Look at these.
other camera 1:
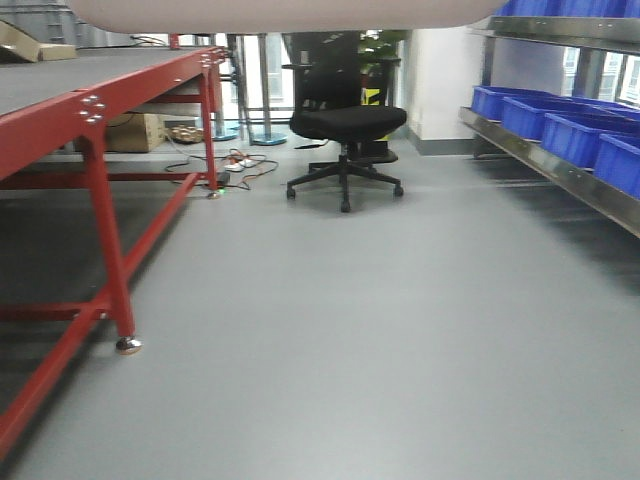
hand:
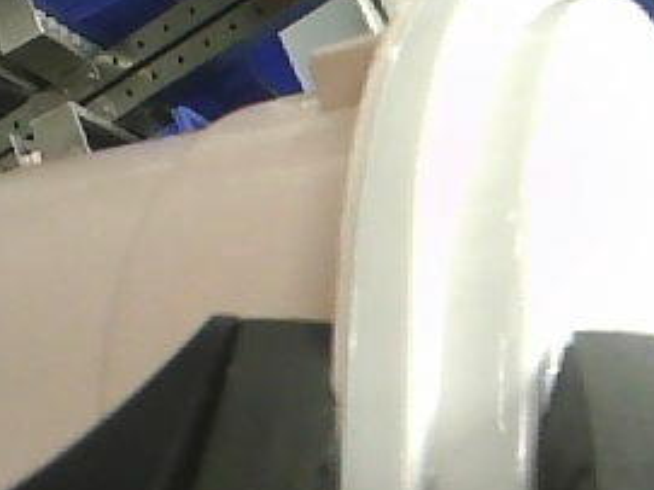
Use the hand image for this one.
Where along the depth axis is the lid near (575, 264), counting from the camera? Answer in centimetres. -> ~13.2 centimeters
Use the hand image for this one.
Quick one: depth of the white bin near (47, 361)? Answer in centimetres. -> ~15.2 centimeters
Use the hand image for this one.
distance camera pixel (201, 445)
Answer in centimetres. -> ~9.4 centimeters
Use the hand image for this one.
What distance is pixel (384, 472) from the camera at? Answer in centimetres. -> ~10.0 centimeters
